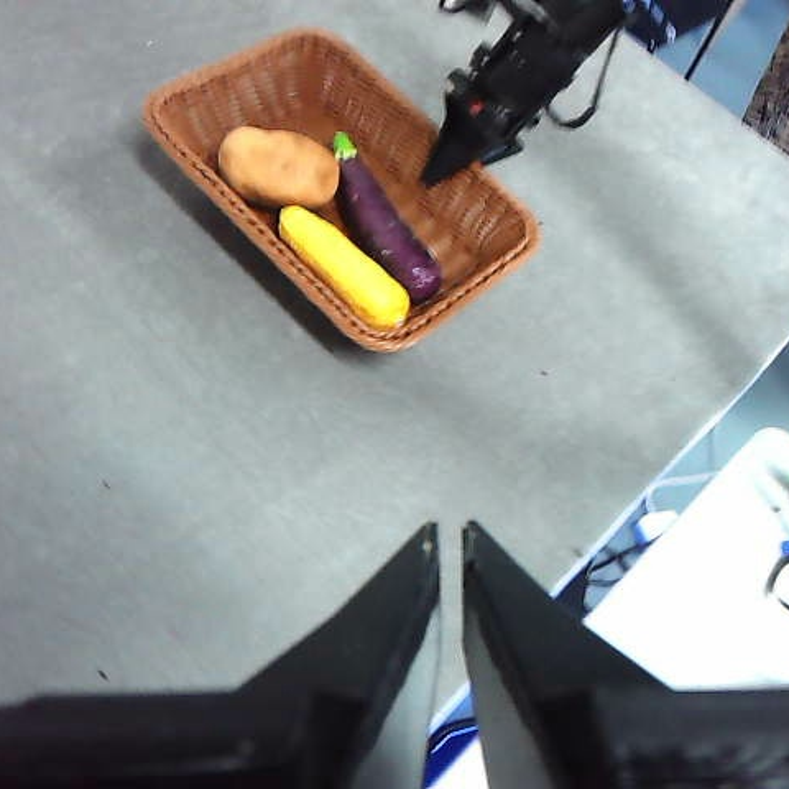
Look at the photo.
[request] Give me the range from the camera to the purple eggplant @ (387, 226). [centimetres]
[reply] It's 61 centimetres away.
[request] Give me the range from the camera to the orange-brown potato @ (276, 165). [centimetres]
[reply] It's 62 centimetres away.
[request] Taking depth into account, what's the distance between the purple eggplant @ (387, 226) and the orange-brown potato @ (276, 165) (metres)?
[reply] Close to 0.10 metres.
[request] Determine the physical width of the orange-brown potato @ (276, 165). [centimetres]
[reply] It measures about 6 centimetres.
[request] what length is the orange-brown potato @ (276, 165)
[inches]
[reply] My estimate is 4 inches.
